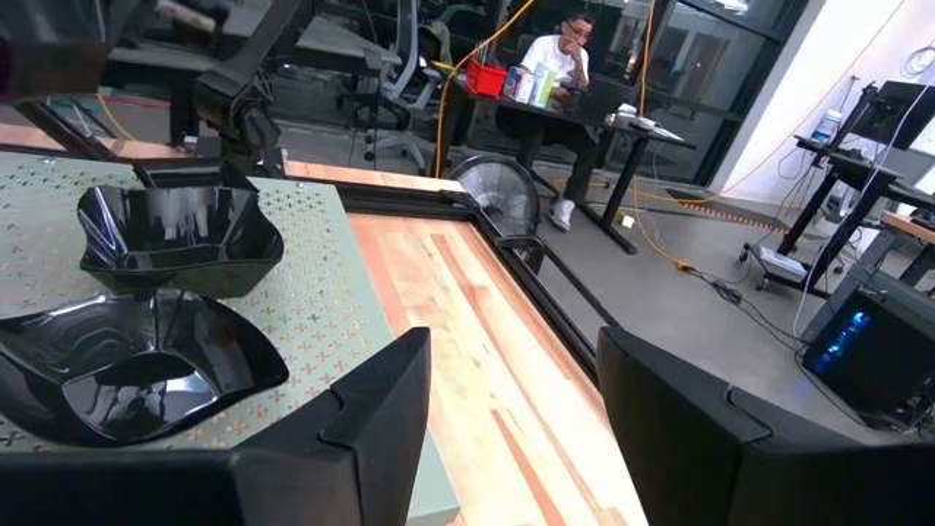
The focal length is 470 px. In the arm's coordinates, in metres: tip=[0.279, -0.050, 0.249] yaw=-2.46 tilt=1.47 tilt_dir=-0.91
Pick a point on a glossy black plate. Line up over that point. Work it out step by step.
Glossy black plate: at (177, 238)
Where the gripper would land: below the image
Error right in the image ≈ -0.175 m
Error up in the image ≈ 0.167 m
Image right, in the arm's axes = (cos(yaw), sin(yaw)) = (cos(-2.46), sin(-2.46)) = (-0.777, -0.630)
Image up, in the arm's axes = (-sin(yaw), cos(yaw)) = (0.630, -0.777)
Move = error right × image right + error up × image up = -0.175 × (-0.777, -0.630) + 0.167 × (0.630, -0.777) = (0.241, -0.020) m
New position = tip + move = (0.279, -0.050) + (0.241, -0.020) = (0.520, -0.070) m
Length of the move = √(0.241² + (-0.020)²) = 0.242 m
Lined up already (within 0.02 m)? 0.242 ≥ 0.02, so no
